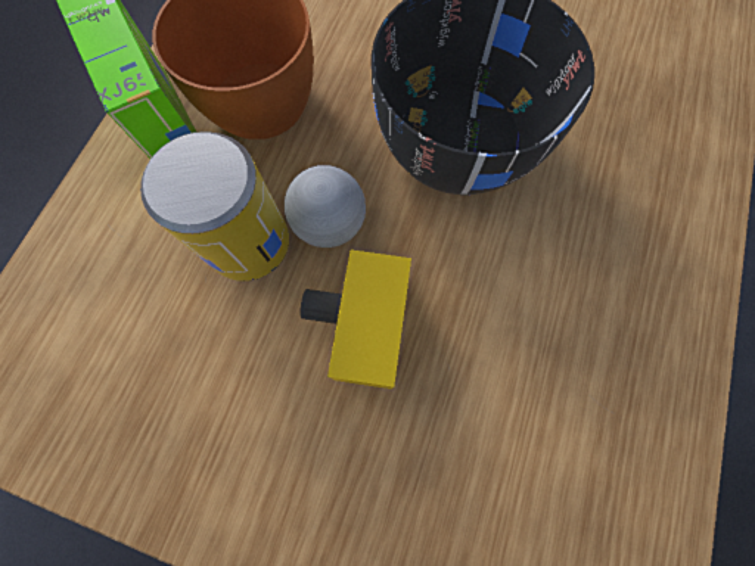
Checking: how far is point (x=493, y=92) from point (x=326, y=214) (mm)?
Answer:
226
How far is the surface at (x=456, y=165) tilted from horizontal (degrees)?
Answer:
88
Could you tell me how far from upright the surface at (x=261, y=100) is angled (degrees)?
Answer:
3
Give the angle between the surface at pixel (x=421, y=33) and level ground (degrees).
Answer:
83
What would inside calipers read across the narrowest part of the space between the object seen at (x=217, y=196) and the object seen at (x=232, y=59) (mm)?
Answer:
54
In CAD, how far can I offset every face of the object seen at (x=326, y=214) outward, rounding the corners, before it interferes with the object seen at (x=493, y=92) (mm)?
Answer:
40
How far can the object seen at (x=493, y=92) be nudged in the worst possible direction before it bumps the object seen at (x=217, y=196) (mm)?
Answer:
102
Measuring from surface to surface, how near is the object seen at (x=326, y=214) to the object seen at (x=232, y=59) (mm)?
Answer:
62
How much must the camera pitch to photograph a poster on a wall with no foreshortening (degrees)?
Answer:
73
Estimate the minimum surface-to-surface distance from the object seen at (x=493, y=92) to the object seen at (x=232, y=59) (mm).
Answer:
56
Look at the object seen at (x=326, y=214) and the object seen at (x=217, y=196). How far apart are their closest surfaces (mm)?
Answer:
4
